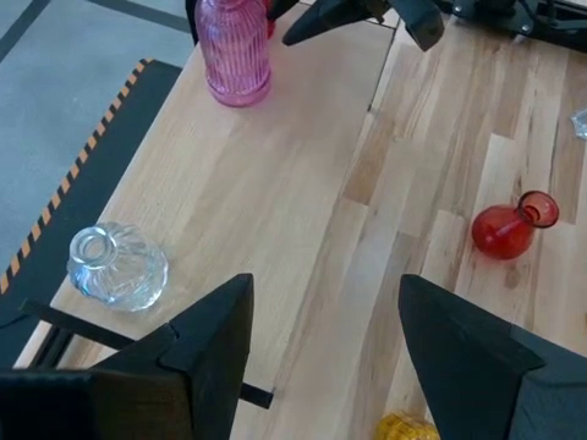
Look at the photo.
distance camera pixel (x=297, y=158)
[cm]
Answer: ~38.1 cm
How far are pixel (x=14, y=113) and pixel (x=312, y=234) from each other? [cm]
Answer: ~167.6 cm
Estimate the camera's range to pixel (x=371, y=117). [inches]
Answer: ~22.7 in
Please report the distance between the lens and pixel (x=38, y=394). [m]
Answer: ~0.034 m
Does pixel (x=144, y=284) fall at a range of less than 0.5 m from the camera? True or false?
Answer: true
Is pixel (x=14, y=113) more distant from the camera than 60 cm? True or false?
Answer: true
